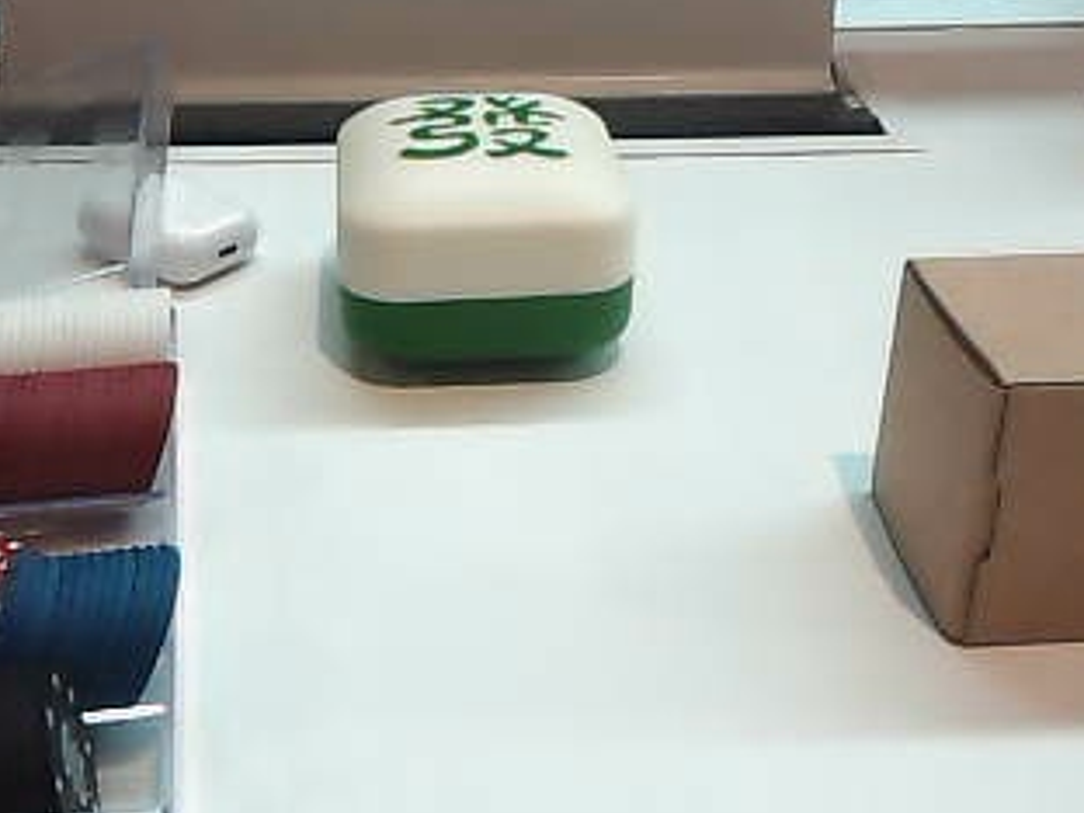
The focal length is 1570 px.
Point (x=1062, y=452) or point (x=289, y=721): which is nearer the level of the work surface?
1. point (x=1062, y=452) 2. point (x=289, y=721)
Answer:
2. point (x=289, y=721)
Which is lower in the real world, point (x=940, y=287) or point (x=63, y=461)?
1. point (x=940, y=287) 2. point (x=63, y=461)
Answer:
2. point (x=63, y=461)
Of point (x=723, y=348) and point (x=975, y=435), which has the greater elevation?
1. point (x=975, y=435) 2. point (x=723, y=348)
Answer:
1. point (x=975, y=435)
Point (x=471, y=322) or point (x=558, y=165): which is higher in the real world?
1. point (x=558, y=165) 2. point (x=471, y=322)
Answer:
1. point (x=558, y=165)
